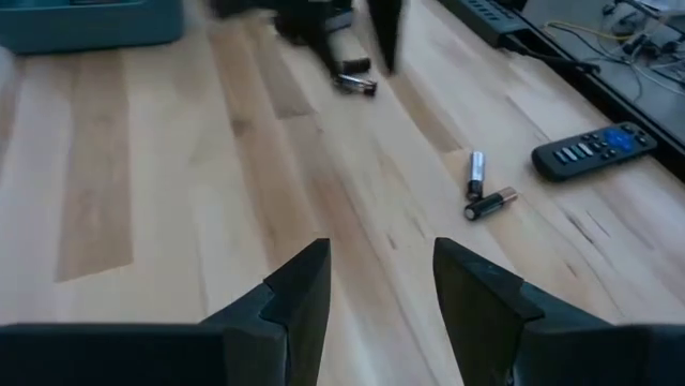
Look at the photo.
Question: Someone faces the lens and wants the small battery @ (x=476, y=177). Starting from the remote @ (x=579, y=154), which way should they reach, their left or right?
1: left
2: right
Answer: 2: right

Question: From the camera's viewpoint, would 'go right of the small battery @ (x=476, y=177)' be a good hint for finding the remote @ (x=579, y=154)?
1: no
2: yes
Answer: 2: yes

